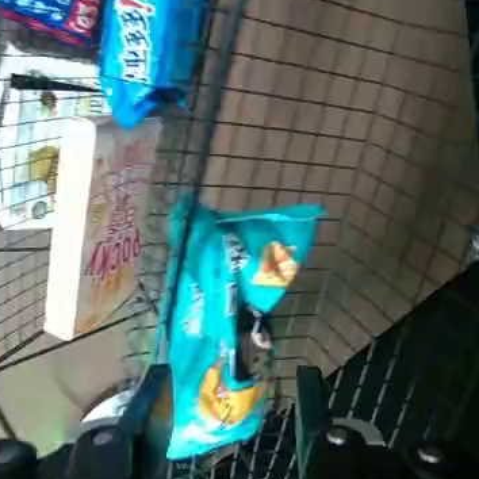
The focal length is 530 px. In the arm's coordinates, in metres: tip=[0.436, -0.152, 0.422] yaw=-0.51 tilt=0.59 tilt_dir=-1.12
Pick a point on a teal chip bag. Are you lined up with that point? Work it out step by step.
Teal chip bag: at (244, 260)
Where the gripper would land: (177, 301)
Gap right in the picture ~ 0.021 m
Gap up in the picture ~ 0.018 m
Picture right, in the arm's axes = (cos(yaw), sin(yaw)) = (cos(-0.51), sin(-0.51)) = (0.873, -0.488)
Picture up, in the arm's axes = (-sin(yaw), cos(yaw)) = (0.488, 0.873)
Move = gap right * picture right + gap up * picture up = 0.021 * (0.873, -0.488) + 0.018 * (0.488, 0.873) = (0.027, 0.005) m
Goal = tip + move = (0.436, -0.152) + (0.027, 0.005) = (0.463, -0.147) m
Length of the move = sqrt(0.027**2 + 0.005**2) = 0.027 m
Lined up (within 0.02 m)? 0.027 >= 0.02, so no
